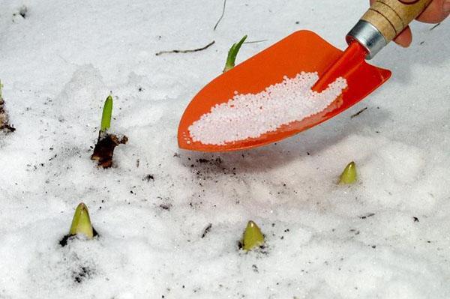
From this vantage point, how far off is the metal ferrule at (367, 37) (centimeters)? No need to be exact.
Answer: 63 cm
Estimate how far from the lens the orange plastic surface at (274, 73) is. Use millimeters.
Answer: 674 mm
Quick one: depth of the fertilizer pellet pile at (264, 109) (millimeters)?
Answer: 658 mm
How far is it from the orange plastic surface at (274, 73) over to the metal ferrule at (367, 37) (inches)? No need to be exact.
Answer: 3 in
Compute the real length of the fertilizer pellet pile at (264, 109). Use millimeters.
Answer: 111 mm
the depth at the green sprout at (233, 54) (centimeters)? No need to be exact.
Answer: 67 cm
